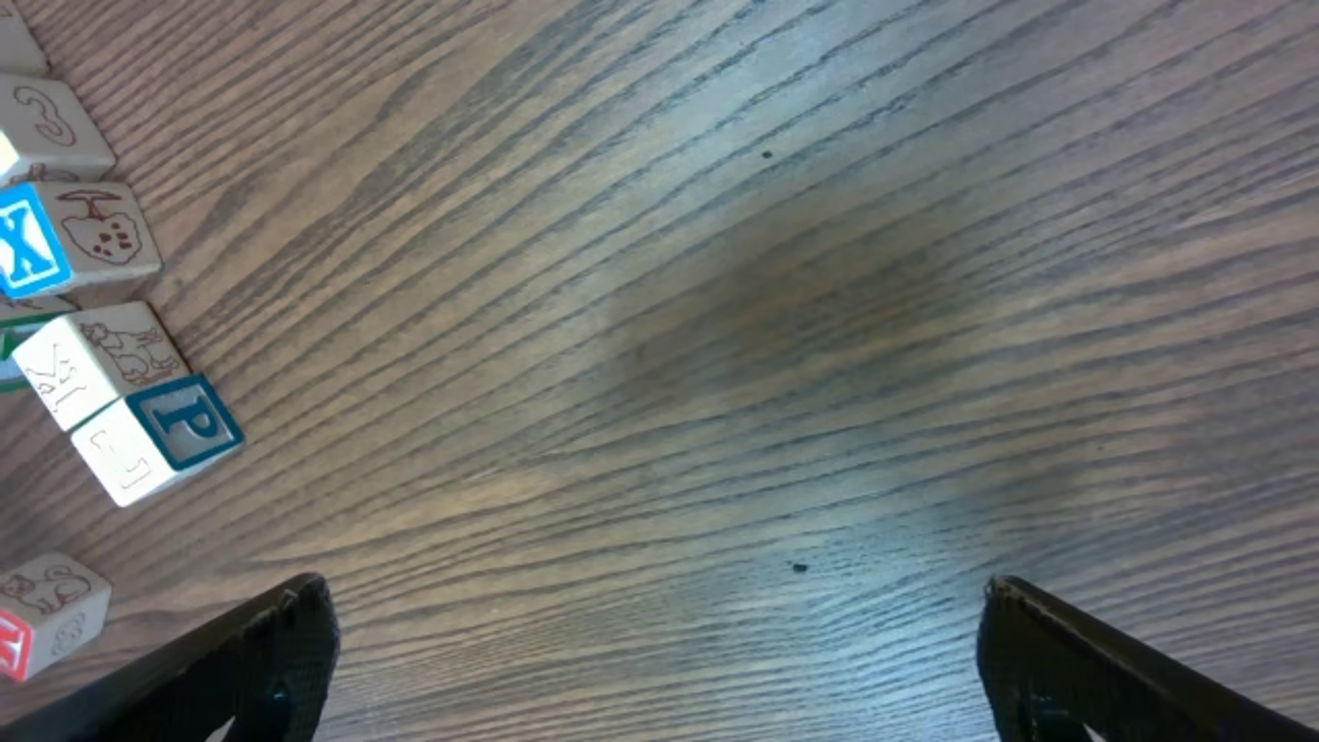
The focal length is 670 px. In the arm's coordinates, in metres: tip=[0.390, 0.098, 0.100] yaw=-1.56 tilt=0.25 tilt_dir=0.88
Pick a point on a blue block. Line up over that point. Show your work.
Blue block: pixel (34, 260)
Where the gripper would land: (726, 393)
Offset right in the image ≈ -0.209 m
Offset up in the image ≈ 0.036 m
Image right, in the arm's axes = (cos(yaw), sin(yaw)) = (cos(-1.56), sin(-1.56)) = (0.011, -1.000)
Image up, in the arm's axes = (-sin(yaw), cos(yaw)) = (1.000, 0.011)
Move = offset right * image right + offset up * image up = -0.209 * (0.011, -1.000) + 0.036 * (1.000, 0.011) = (0.034, 0.209) m
New position = tip + move = (0.390, 0.098) + (0.034, 0.209) = (0.424, 0.307) m
Length of the move = sqrt(0.034^2 + 0.209^2) = 0.212 m
Lined up already (within 0.02 m)? 0.212 >= 0.02, so no
